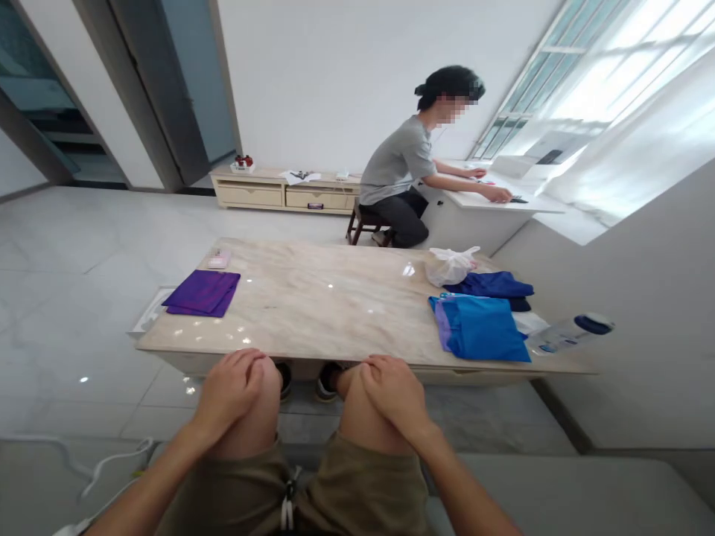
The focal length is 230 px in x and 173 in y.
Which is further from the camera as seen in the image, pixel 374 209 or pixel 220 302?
pixel 374 209

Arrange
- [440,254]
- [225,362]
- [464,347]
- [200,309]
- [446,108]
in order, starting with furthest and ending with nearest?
[446,108]
[440,254]
[464,347]
[200,309]
[225,362]

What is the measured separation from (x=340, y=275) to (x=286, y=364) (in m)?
0.49

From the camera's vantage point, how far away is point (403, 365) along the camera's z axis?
445 millimetres

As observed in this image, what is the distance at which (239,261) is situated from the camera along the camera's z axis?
0.90 m

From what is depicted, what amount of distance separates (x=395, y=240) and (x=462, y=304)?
995mm

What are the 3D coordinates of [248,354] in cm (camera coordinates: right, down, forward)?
(-20.0, 21.2, 39.9)

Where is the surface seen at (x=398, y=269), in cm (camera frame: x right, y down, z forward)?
(17.3, 0.9, 107.9)

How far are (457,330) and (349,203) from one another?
1.84 m

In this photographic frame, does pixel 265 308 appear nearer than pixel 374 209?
Yes

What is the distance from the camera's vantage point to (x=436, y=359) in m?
0.71

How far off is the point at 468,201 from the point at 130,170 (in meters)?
3.21

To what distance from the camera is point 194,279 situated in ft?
2.50

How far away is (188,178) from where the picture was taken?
100.97 inches

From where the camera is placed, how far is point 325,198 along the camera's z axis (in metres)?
2.24

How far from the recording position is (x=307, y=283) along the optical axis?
2.862ft

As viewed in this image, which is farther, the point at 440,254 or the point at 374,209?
the point at 374,209

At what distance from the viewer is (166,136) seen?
2.04 m

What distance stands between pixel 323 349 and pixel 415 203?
138.4cm

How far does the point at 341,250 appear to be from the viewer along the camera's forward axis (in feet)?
3.65

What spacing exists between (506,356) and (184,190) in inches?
141.51

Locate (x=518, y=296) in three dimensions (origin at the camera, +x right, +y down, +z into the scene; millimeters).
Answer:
(571, 139, 963)

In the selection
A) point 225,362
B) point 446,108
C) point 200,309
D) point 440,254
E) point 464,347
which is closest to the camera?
point 225,362
